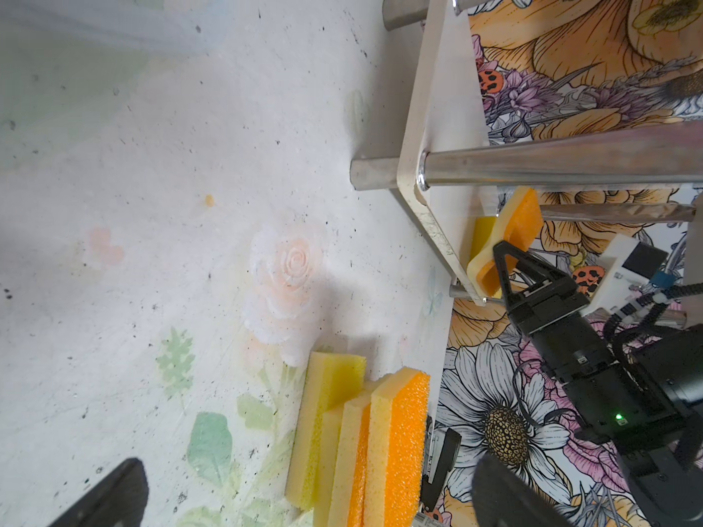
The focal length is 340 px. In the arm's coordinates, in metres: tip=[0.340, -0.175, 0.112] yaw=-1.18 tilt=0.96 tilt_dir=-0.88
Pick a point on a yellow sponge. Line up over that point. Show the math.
Yellow sponge: pixel (398, 404)
Spot straight below the gripper: (129, 373)
Offset right in the picture ≈ 0.130 m
Offset up in the picture ≈ -0.050 m
Picture right, in the arm's axes = (cos(yaw), sin(yaw)) = (cos(-1.18), sin(-1.18)) = (0.381, -0.925)
Picture up, in the arm's axes = (-sin(yaw), cos(yaw)) = (0.925, 0.381)
Move = offset right × picture right + offset up × picture up = 0.130 × (0.381, -0.925) + (-0.050) × (0.925, 0.381) = (0.003, -0.139) m
New position = tip + move = (0.340, -0.175) + (0.003, -0.139) = (0.343, -0.314) m
Length of the move = √(0.003² + (-0.139)²) = 0.139 m
Lined up before the move (within 0.02 m)? 0.139 ≥ 0.02, so no
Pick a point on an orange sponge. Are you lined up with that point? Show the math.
Orange sponge: pixel (518, 226)
Spot straight below the gripper: (129, 373)
Offset right in the picture ≈ 0.406 m
Offset up in the picture ≈ 0.047 m
Picture right, in the arm's axes = (cos(yaw), sin(yaw)) = (cos(-1.18), sin(-1.18)) = (0.381, -0.925)
Picture up, in the arm's axes = (-sin(yaw), cos(yaw)) = (0.925, 0.381)
Move = offset right × picture right + offset up × picture up = 0.406 × (0.381, -0.925) + 0.047 × (0.925, 0.381) = (0.198, -0.358) m
New position = tip + move = (0.340, -0.175) + (0.198, -0.358) = (0.538, -0.533) m
Length of the move = √(0.198² + (-0.358)²) = 0.409 m
Lined up (within 0.02 m)? 0.409 ≥ 0.02, so no
